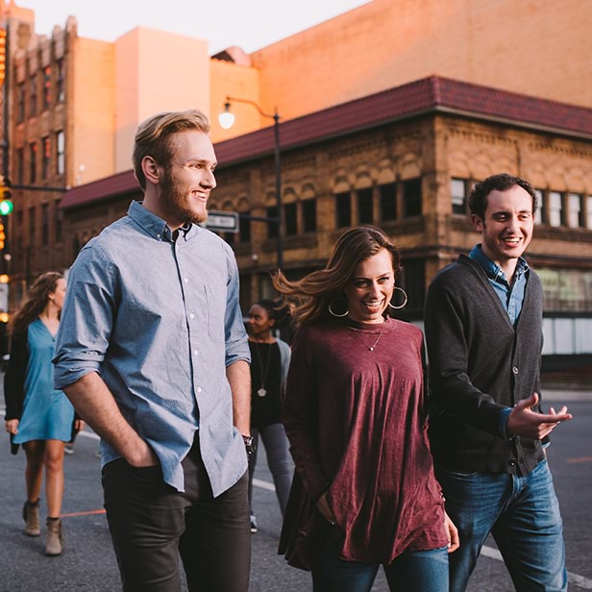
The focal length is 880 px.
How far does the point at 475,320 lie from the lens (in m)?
3.55

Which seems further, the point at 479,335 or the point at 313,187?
the point at 313,187

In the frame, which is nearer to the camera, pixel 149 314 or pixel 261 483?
pixel 149 314

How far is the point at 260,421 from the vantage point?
741 centimetres

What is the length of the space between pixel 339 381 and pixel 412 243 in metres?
30.9

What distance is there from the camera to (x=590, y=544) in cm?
671

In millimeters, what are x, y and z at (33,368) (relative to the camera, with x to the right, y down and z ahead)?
(-2069, 571, 6918)

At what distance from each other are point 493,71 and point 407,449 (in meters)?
48.7

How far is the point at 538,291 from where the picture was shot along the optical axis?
3812 millimetres

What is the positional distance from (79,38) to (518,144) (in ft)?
106

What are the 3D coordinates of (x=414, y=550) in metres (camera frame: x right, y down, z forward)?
(0.43, 0.91, 3.15)

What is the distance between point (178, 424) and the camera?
2.80 meters

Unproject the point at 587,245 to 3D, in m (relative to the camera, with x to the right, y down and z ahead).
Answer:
(12.56, -2.17, 37.84)

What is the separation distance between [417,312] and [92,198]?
78.6 feet

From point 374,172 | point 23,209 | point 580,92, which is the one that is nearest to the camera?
point 374,172

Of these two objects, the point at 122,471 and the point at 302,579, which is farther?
the point at 302,579

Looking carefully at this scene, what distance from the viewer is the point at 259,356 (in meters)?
7.54

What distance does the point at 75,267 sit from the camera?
2.86 m

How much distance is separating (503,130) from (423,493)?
33932mm

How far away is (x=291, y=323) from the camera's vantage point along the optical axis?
383 centimetres

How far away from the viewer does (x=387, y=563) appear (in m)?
3.16

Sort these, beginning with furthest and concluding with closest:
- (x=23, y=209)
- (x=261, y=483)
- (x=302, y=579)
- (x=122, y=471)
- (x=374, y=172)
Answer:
1. (x=23, y=209)
2. (x=374, y=172)
3. (x=261, y=483)
4. (x=302, y=579)
5. (x=122, y=471)

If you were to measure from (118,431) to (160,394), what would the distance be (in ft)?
0.57
